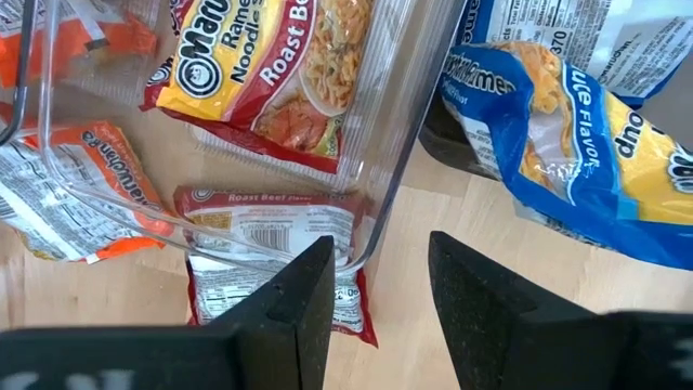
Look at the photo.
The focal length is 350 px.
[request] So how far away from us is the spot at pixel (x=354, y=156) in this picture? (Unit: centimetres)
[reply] 24.2 centimetres
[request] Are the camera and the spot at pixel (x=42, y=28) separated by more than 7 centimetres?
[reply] Yes
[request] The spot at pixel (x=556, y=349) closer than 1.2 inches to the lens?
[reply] No
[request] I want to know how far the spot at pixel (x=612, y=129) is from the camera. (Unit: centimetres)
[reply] 14.0 centimetres
